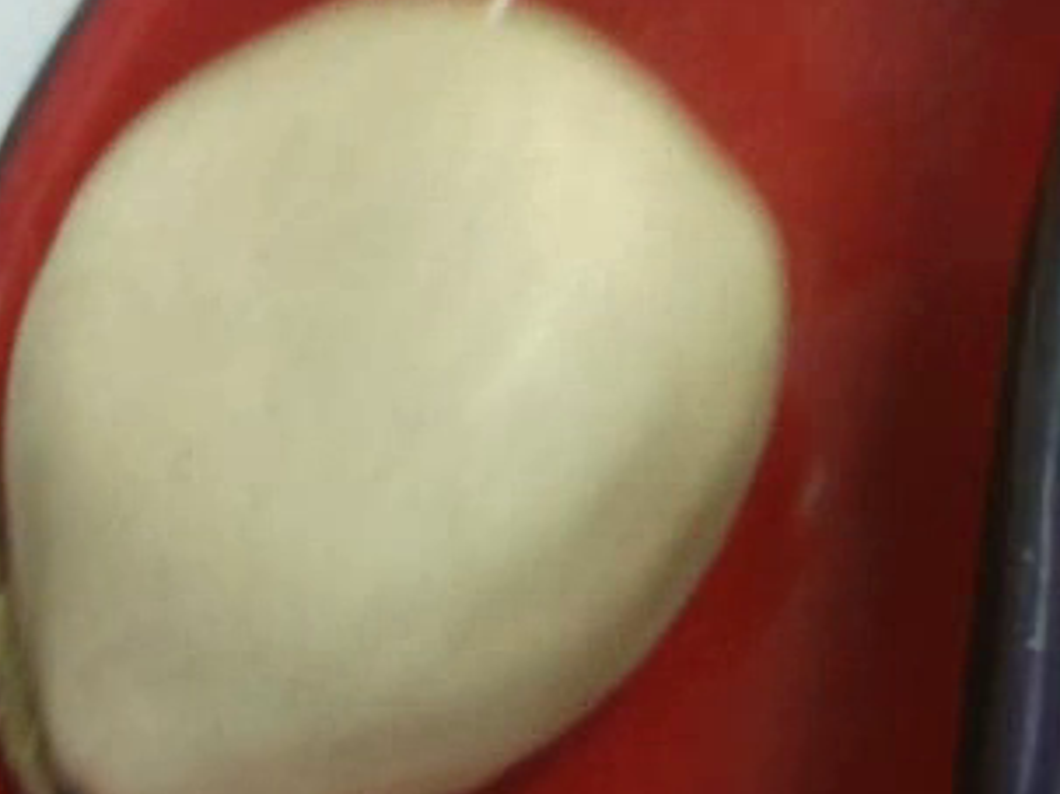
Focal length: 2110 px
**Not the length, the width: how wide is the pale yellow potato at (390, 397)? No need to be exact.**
about 0.08 m

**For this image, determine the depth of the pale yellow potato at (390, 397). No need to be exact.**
about 0.20 m

